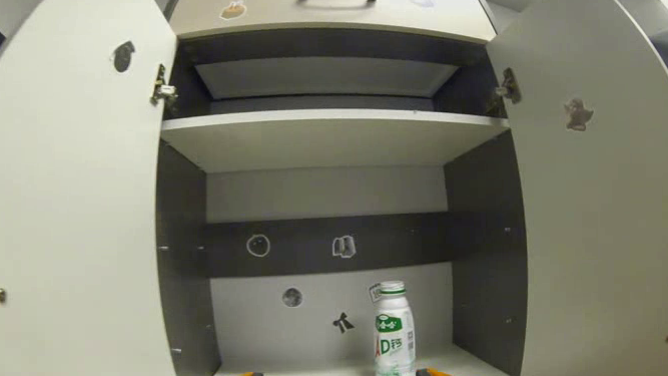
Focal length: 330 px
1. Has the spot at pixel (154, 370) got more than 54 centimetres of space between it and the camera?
No
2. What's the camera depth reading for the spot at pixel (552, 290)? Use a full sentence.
From the viewpoint of this photo, the spot at pixel (552, 290) is 32.7 centimetres away.
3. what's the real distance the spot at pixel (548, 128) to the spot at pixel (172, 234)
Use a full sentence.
Going straight from the spot at pixel (548, 128) to the spot at pixel (172, 234) covers 54.7 centimetres.
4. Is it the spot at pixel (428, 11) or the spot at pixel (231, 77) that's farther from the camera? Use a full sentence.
Of the two, the spot at pixel (428, 11) and the spot at pixel (231, 77), the farther is the spot at pixel (231, 77).
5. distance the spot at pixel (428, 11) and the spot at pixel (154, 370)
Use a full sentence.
In the real scene, the spot at pixel (428, 11) and the spot at pixel (154, 370) are separated by 68.8 centimetres, point to point.
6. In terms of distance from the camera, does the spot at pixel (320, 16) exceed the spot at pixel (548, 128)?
Yes
